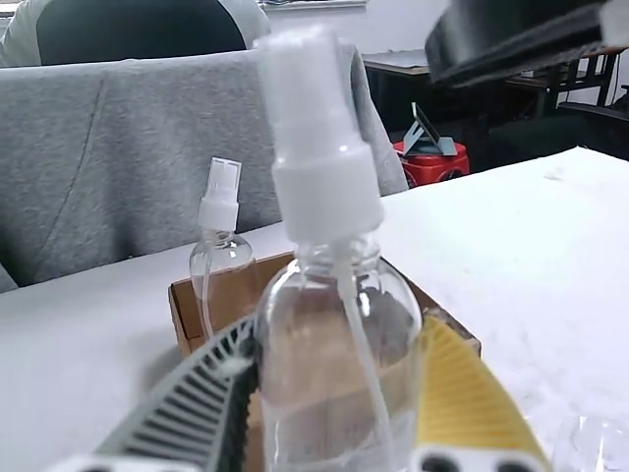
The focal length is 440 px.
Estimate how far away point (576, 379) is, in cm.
30.4
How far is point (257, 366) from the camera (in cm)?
11.2
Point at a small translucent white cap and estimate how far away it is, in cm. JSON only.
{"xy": [219, 204], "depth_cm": 27.7}
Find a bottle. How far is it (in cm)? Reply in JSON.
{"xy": [339, 317], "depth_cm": 10.1}
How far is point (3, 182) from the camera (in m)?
0.436
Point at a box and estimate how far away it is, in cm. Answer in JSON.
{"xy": [187, 315], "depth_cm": 34.3}
